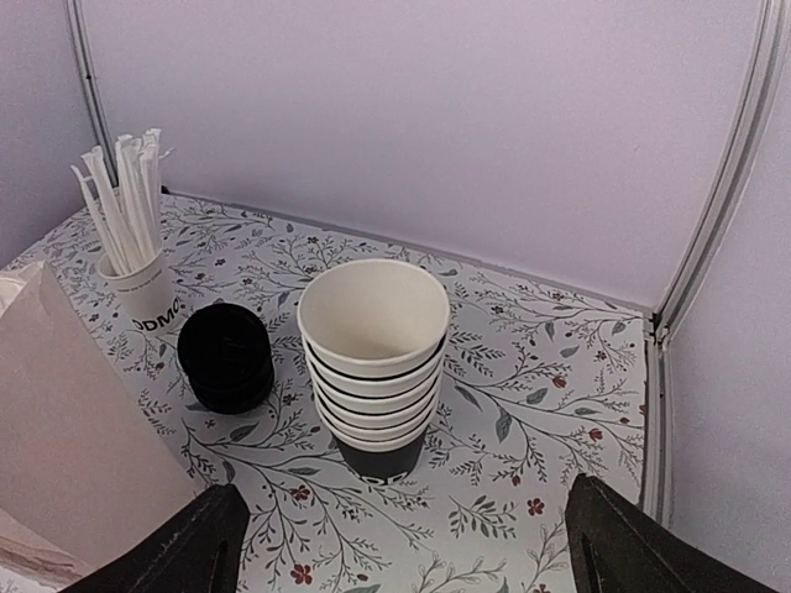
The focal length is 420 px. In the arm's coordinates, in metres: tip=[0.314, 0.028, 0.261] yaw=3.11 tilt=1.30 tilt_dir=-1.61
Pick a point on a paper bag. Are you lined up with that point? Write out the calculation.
Paper bag: pixel (92, 481)
Where the gripper would land, going straight down: below the picture
Error right in the picture ≈ -0.163 m
Error up in the picture ≈ 0.028 m
Picture right, in the arm's axes = (cos(yaw), sin(yaw)) = (cos(3.11), sin(3.11)) = (-1.000, 0.032)
Picture up, in the arm's axes = (-sin(yaw), cos(yaw)) = (-0.032, -1.000)
Move = error right × picture right + error up × picture up = -0.163 × (-1.000, 0.032) + 0.028 × (-0.032, -1.000) = (0.162, -0.033) m
Goal = tip + move = (0.314, 0.028) + (0.162, -0.033) = (0.476, -0.005) m
Distance to move = √(0.162² + (-0.033)²) = 0.165 m
Lined up (within 0.02 m)? 0.165 ≥ 0.02, so no
